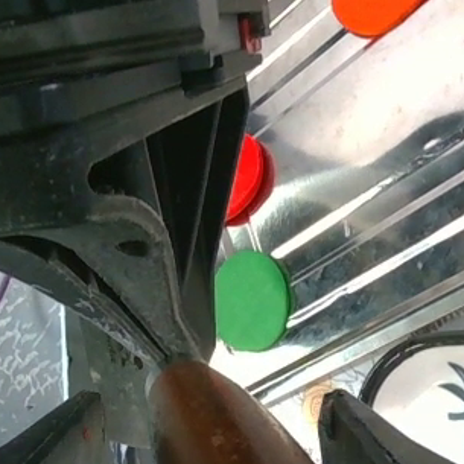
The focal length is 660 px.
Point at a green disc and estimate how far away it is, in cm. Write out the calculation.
Pixel: (250, 285)
Opposite edges: (252, 251), (252, 350)
Span in pixels = 350 − 251 = 99 px
True span ≈ 6.3 cm
Distance from the camera = focal length × true span ÷ span in pixels = 660 × 6.3 ÷ 99 = 42.0 cm
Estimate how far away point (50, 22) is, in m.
0.08
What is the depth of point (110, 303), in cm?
15.1
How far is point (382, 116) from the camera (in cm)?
37.3
